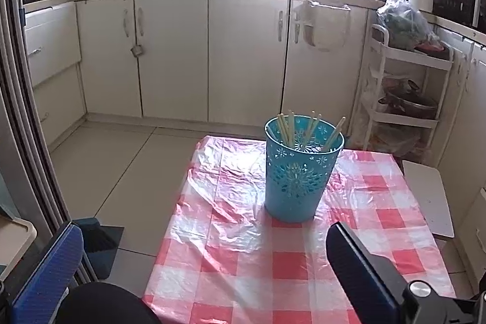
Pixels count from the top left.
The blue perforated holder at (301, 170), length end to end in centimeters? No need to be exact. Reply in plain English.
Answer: It's about 19 cm long.
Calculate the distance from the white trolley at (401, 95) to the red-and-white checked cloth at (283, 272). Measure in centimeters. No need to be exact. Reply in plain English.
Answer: About 107 cm, straight-line.
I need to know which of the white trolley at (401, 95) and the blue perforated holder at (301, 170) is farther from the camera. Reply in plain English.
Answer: I'd go with the white trolley.
